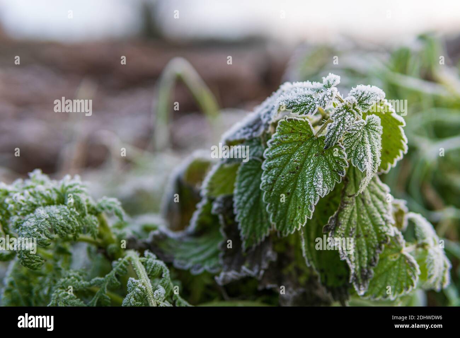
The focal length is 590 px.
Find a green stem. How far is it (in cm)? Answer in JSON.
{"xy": [142, 276], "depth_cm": 26.5}
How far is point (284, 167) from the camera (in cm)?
25.5
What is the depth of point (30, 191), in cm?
27.5
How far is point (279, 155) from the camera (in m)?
0.255
